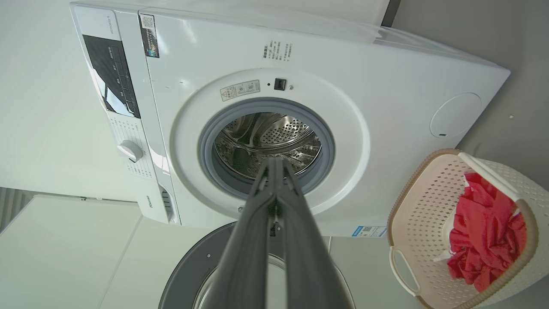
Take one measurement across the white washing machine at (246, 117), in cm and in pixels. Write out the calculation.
Actual span: about 82.6 cm
Endpoints: (104, 109), (466, 131)
Apparent span = sqrt((466 - 104)^2 + (131 - 109)^2) = 363 px
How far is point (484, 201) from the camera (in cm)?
38.4
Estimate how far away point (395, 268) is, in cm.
49.6
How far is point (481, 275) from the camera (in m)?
0.41
